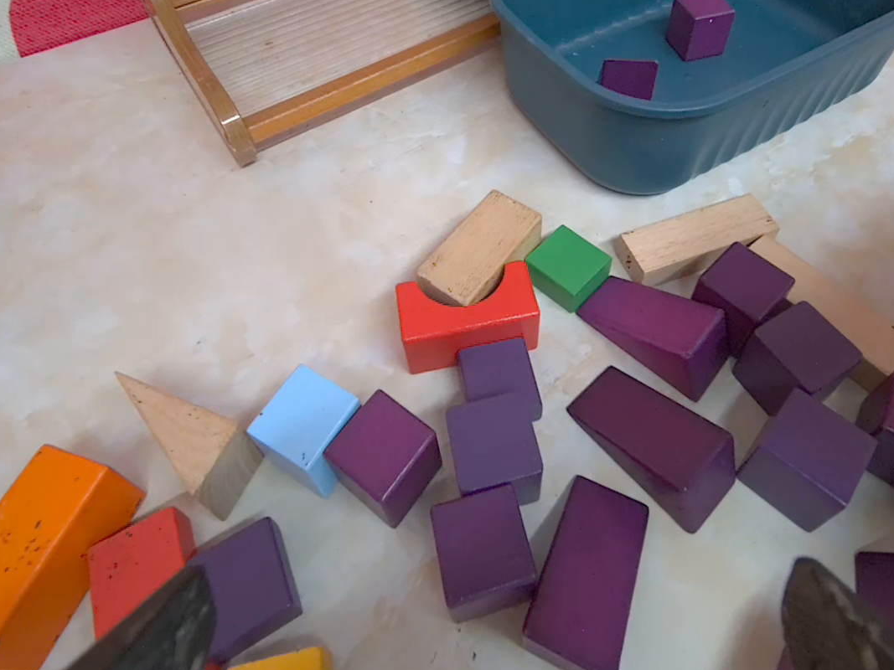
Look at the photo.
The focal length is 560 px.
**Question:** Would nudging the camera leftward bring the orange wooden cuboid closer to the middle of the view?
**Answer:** yes

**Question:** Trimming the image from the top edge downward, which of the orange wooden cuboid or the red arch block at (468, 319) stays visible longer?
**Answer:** the orange wooden cuboid

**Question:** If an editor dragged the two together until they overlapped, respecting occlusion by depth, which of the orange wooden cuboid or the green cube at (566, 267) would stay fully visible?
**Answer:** the orange wooden cuboid

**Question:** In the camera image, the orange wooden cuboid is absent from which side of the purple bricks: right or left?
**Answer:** right

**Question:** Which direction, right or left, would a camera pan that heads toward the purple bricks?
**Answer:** right

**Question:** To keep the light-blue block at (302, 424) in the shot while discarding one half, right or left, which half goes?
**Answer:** right

